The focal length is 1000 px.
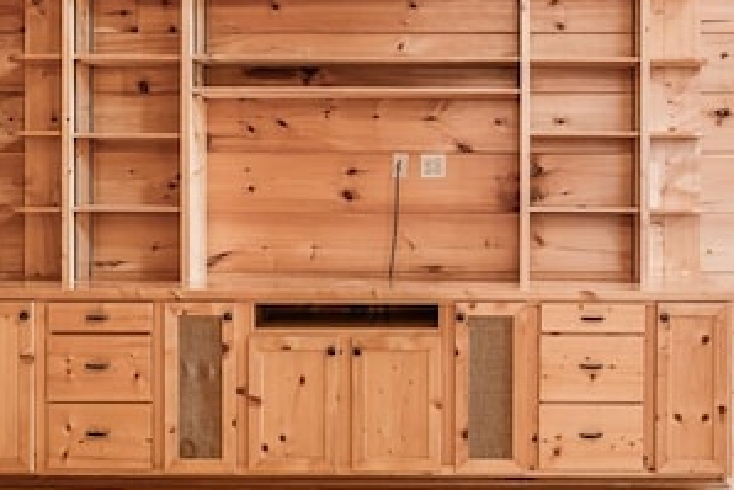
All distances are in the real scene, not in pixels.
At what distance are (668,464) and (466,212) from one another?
1367 millimetres

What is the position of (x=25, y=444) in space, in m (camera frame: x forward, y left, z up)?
(4.15, 1.32, -0.77)

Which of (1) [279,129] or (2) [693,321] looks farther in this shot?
(1) [279,129]

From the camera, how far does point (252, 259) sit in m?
4.53

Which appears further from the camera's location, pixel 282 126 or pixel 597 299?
pixel 282 126

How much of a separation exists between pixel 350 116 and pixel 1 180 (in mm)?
1617

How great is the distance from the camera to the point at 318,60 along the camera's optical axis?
13.9ft

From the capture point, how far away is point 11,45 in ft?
15.4

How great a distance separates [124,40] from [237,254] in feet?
3.56

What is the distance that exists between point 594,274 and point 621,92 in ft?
2.68

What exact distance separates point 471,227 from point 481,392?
820 mm

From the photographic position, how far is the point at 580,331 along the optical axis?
383 centimetres

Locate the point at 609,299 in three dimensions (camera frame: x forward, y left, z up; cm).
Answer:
(380, -94, -21)

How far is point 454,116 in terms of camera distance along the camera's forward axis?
4390 millimetres

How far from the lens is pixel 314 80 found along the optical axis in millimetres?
4434

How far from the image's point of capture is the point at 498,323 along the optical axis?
389 cm

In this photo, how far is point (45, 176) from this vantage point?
4.64 m

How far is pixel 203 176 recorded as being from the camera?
4.50 m

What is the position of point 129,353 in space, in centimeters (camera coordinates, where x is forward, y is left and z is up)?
(409, 92, -42)

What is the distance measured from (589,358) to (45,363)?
2143 millimetres
